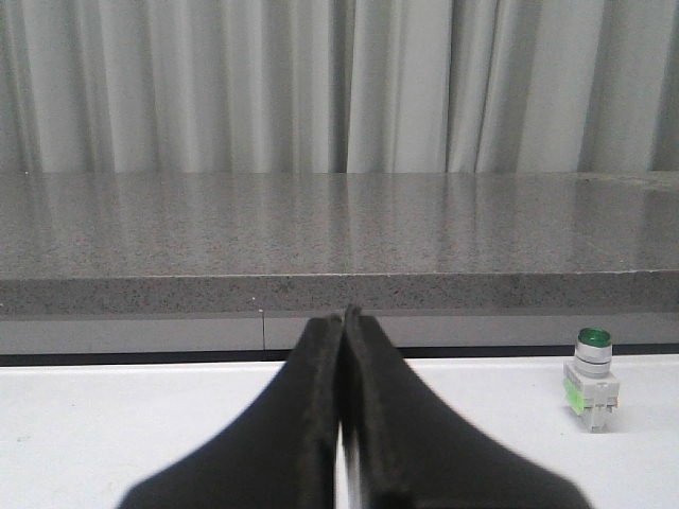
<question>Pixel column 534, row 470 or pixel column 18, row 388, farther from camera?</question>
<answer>pixel column 18, row 388</answer>
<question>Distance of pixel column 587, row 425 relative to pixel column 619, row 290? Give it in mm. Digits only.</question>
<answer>140</answer>
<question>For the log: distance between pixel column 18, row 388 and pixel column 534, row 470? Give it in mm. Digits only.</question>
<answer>542</answer>
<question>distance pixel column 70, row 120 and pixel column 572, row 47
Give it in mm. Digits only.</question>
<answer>977</answer>
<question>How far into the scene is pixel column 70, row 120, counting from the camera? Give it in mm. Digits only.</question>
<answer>1018</answer>
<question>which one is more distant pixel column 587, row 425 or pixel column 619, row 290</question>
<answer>pixel column 619, row 290</answer>
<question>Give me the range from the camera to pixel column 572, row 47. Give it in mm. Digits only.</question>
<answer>1017</answer>
